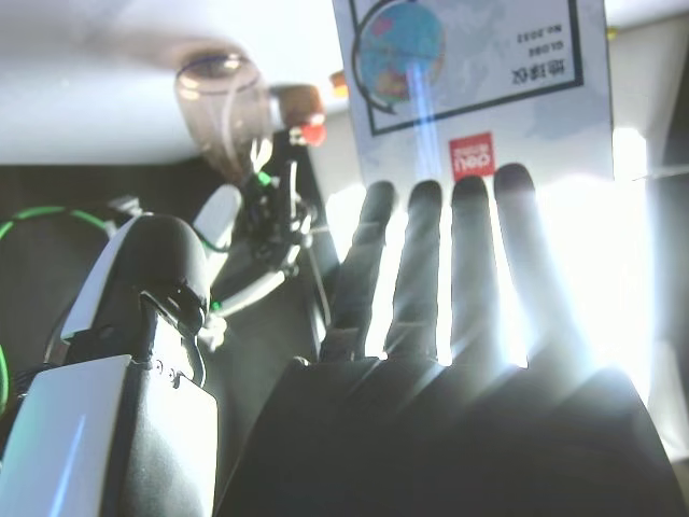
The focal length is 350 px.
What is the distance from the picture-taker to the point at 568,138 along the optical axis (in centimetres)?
19.7

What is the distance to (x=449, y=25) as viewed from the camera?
0.206m

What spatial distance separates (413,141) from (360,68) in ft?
0.199

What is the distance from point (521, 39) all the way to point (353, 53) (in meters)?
0.103

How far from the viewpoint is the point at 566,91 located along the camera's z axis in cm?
19.2

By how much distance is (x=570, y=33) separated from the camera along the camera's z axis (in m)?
0.186

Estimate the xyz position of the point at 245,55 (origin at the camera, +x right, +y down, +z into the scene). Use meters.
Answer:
(-0.114, -0.204, 0.333)

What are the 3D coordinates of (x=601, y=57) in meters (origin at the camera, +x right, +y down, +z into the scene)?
(0.126, -0.112, 0.183)

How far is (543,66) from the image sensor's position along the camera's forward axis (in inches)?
7.64

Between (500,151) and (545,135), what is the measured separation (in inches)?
1.00

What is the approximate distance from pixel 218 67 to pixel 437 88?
223 millimetres

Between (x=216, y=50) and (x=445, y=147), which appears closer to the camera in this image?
(x=445, y=147)

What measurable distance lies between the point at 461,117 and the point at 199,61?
257 mm

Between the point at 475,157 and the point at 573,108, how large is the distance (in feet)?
0.187

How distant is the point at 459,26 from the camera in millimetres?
205

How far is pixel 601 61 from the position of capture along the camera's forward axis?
184mm

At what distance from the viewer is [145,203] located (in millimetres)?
804

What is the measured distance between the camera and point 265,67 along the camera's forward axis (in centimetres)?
37.1

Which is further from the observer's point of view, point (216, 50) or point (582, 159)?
point (216, 50)

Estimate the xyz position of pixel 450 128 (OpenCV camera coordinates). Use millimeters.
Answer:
(54, -88, 220)
